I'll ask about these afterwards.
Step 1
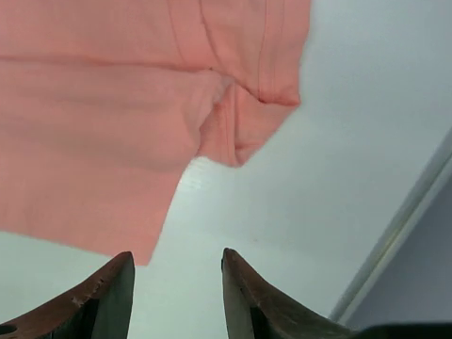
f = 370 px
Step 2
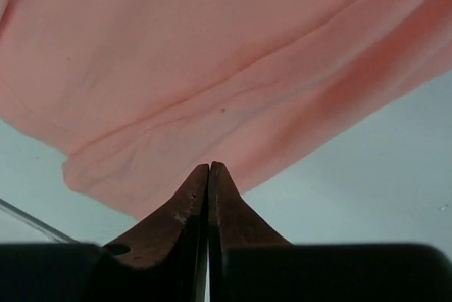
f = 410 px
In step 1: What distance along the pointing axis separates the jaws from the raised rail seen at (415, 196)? ~0.131 m
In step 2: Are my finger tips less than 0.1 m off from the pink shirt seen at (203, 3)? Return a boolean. true
